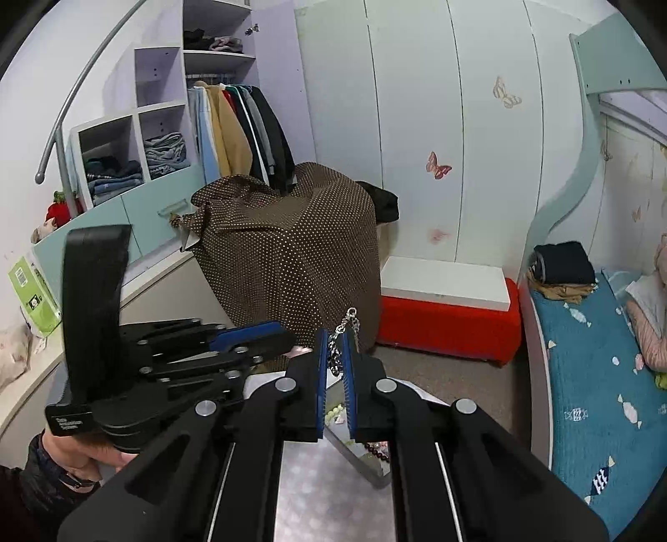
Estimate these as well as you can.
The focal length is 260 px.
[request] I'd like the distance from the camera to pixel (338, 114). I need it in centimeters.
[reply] Close to 111cm.
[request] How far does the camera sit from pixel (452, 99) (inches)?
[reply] Its depth is about 34in.
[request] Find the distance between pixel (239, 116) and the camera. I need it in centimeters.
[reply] 93cm.
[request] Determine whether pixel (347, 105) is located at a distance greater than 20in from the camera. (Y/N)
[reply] Y
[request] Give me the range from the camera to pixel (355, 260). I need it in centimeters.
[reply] Its depth is about 90cm.
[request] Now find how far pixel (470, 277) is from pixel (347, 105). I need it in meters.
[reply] Just about 1.03m.
